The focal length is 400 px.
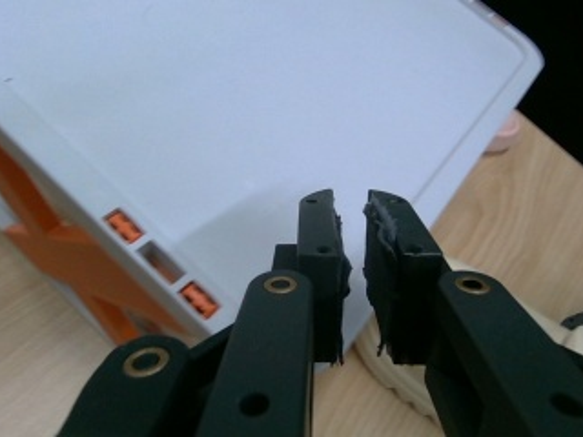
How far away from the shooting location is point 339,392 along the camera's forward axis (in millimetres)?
264

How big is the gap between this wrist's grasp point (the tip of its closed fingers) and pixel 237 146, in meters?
0.044

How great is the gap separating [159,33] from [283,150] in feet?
0.201

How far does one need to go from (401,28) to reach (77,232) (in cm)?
16.9

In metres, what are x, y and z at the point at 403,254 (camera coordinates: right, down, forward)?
(0.021, 0.007, 0.073)

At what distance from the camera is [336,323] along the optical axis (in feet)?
0.262

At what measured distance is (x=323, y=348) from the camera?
0.264 feet

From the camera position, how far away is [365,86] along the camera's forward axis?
160 mm

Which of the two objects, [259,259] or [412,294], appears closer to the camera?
[412,294]

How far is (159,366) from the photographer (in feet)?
0.188

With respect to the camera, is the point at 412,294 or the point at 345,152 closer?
the point at 412,294

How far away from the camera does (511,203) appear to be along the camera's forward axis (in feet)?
1.354

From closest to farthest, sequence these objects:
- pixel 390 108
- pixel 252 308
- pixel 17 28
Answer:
pixel 252 308 < pixel 17 28 < pixel 390 108

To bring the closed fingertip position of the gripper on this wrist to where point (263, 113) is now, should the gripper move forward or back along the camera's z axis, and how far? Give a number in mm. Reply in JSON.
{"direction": "forward", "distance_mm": 25}

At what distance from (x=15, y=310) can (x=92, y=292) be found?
108 millimetres

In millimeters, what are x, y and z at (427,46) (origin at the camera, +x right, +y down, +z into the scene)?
(67, -84, 190)

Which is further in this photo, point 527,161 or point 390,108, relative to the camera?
point 527,161

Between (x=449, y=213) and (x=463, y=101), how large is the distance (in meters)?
0.222

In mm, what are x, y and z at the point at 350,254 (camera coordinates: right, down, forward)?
(16, 9, 103)

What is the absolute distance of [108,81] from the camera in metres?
0.124

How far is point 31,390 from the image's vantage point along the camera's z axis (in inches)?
8.65

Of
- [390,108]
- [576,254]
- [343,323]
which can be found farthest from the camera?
[576,254]

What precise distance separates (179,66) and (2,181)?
0.246ft

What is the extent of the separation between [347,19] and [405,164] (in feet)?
0.268

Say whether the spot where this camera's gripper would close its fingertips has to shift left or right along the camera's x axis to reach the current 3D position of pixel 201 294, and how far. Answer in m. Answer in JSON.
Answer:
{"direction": "left", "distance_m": 0.037}

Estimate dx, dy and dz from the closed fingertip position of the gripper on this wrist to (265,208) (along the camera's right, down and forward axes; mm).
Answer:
(-23, -5, 7)

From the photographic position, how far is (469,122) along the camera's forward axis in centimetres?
16.9
